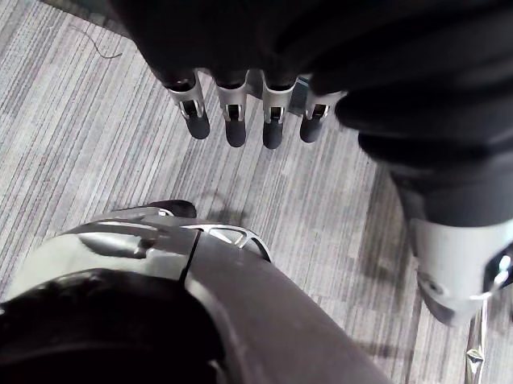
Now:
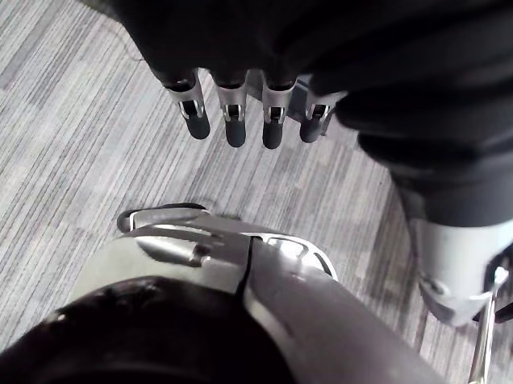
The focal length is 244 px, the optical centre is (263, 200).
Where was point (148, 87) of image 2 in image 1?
[122, 85]
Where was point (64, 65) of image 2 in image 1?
[33, 70]
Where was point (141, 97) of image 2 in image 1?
[116, 95]
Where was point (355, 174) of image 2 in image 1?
[341, 156]
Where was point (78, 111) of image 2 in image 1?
[53, 116]
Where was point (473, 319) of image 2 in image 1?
hidden
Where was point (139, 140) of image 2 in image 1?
[119, 140]
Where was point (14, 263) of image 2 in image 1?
[6, 274]
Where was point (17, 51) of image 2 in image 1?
out of view
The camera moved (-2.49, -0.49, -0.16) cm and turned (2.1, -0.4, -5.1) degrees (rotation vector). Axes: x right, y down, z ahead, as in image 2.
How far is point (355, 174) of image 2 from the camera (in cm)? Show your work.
Same point in image 1: (341, 156)
Lens distortion: small
Corrected for the turn = (341, 156) rotated by (-2.1, 0.4, 5.1) degrees = (346, 172)
Parallax in x = 346 - 355 = -9 px, too small to triangulate
Depth ≈ 65.1 cm
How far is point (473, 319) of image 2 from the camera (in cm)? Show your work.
Same point in image 1: hidden, so can't triangulate
Depth ≈ 70.5 cm
